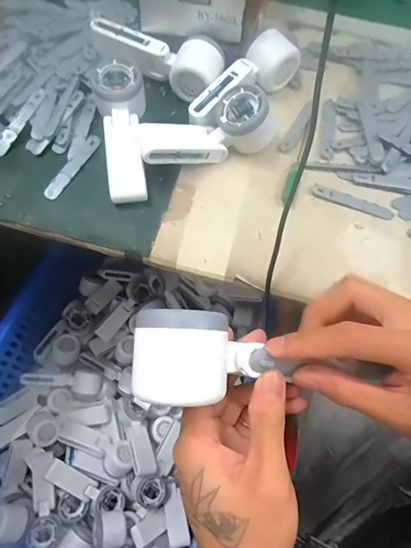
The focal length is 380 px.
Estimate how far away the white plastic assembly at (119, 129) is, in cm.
43.2
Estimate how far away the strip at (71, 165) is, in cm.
43.9
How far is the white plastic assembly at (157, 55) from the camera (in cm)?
47.0
